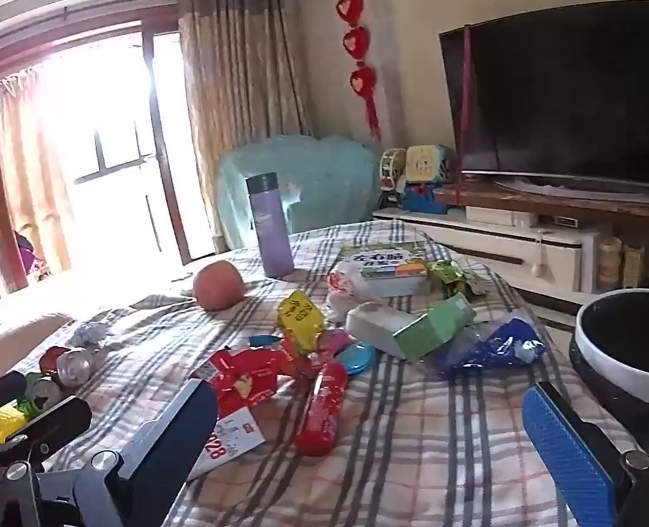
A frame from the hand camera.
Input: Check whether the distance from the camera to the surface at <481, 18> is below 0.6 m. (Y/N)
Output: N.
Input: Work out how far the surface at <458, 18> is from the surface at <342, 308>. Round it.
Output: 1.8 m.
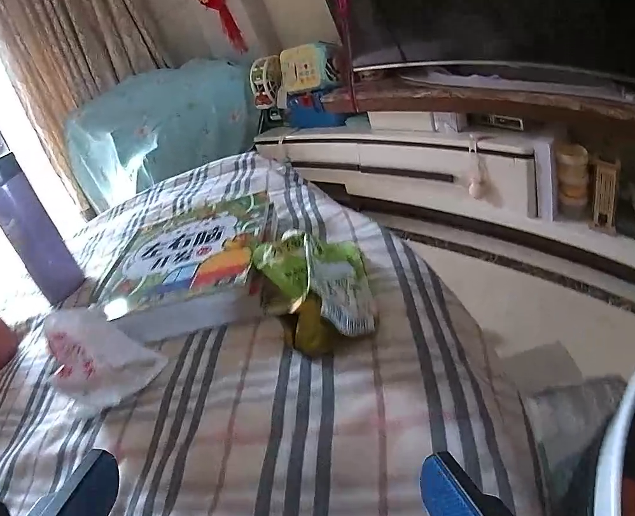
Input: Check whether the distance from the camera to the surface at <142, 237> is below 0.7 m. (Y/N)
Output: Y.
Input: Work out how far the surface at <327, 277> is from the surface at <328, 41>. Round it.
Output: 1.6 m.
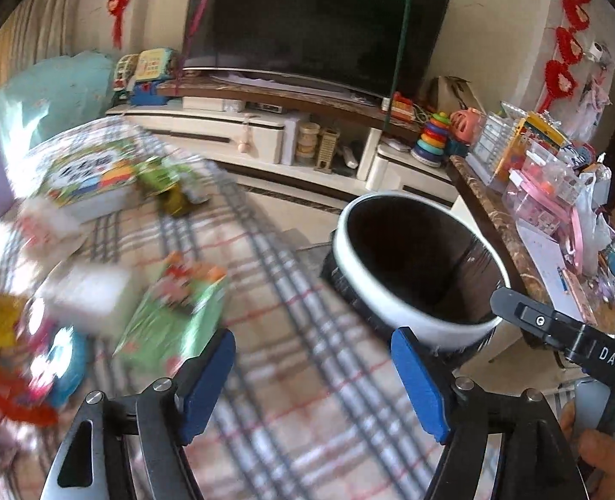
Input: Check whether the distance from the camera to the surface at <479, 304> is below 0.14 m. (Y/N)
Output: N.
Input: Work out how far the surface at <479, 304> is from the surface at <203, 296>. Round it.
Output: 0.3 m.
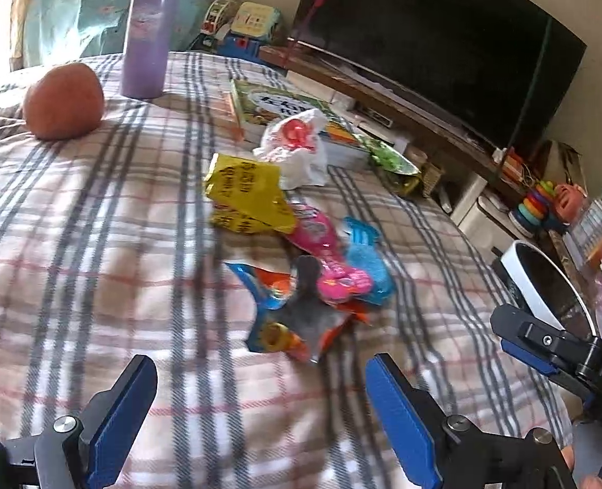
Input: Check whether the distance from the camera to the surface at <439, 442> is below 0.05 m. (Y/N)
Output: N.
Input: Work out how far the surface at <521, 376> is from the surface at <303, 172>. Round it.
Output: 0.3 m.
